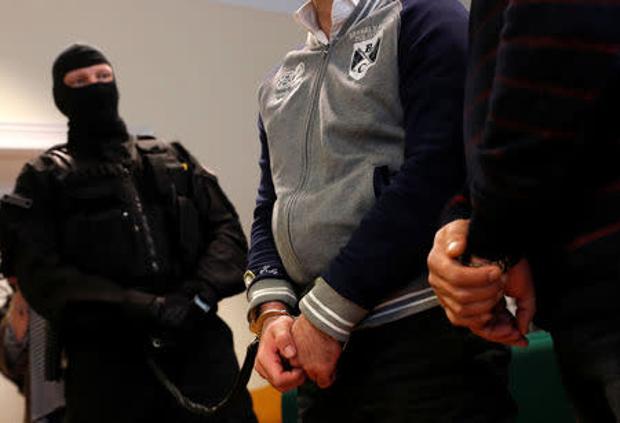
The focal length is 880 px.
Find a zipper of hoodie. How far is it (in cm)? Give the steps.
Pixel: (307, 146)
Endpoints: (296, 262), (327, 44)
Span in pixels = sqrt((327 - 296)**2 + (262 - 44)**2) = 220 px
Real span ~ 40.5 cm
Depth = focal length * real span / span in pixels = 880 * 40.5 / 220 = 162.0 cm
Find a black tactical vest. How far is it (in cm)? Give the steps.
Pixel: (128, 214)
Endpoints: (54, 183), (200, 244)
Span in pixels = sqrt((200 - 54)**2 + (244 - 183)**2) = 158 px
Real span ~ 45.0 cm
Depth = focal length * real span / span in pixels = 880 * 45.0 / 158 = 250.6 cm
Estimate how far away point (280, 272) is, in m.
1.680
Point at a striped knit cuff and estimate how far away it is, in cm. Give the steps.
Pixel: (331, 310)
Endpoints: (307, 294), (353, 327)
Span in pixels = sqrt((353 - 307)**2 + (327 - 294)**2) = 57 px
Real span ~ 9.3 cm
Depth = focal length * real span / span in pixels = 880 * 9.3 / 57 = 143.6 cm
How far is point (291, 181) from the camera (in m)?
1.650
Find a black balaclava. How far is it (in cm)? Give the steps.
Pixel: (88, 105)
Endpoints: (70, 46), (105, 155)
Span in pixels = sqrt((105 - 70)**2 + (155 - 46)**2) = 114 px
Real span ~ 34.0 cm
Depth = focal length * real span / span in pixels = 880 * 34.0 / 114 = 262.5 cm
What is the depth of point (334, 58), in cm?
162.7
